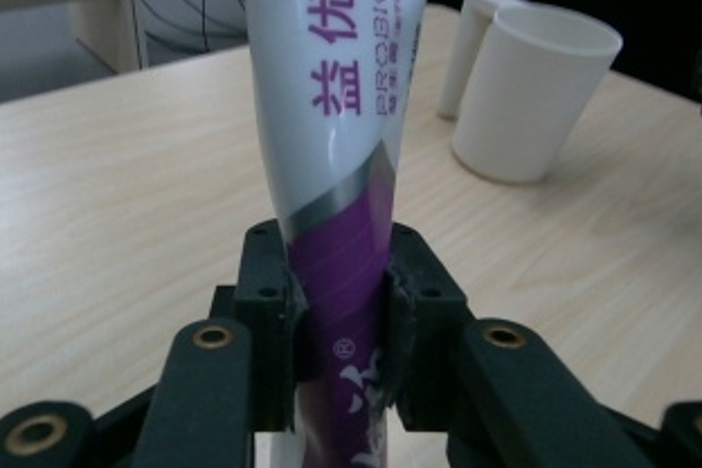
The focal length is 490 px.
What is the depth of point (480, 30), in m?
0.34
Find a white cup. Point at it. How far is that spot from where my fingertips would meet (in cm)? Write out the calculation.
Where the fingertips would meet: at (331, 257), depth ≈ 11.4 cm
White cup: at (550, 50), depth ≈ 27.1 cm
Ahead = object depth − fingertip depth = 27.1 − 11.4 = 15.7 cm
Right of the fingertips ≈ 13.6 cm
Down from the fingertips ≈ -10.5 cm
Total distance = √(ahead² + right² + down²) = √(15.7² + 13.6² + (-10.5)²) = 23.3 cm
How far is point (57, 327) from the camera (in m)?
0.23
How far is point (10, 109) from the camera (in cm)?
36.1
